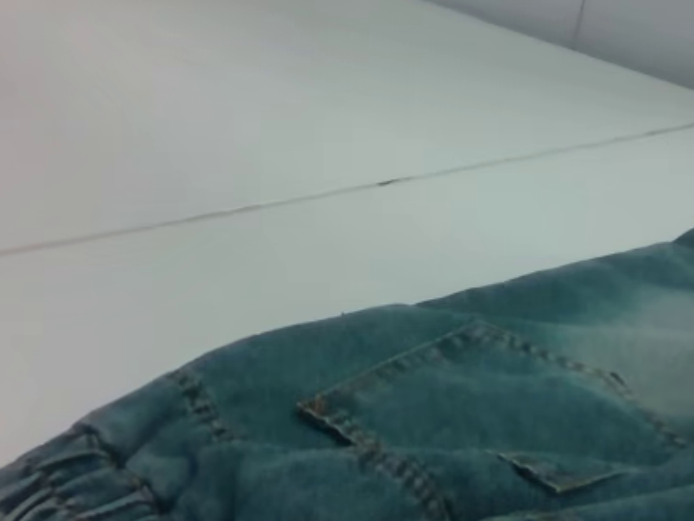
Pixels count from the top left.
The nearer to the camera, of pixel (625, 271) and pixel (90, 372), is pixel (90, 372).
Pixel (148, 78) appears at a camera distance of 31.3 inches.
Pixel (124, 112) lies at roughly 28.0 inches from the camera.
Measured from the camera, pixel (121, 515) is 12.1 inches away.
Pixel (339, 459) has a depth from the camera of 12.8 inches.
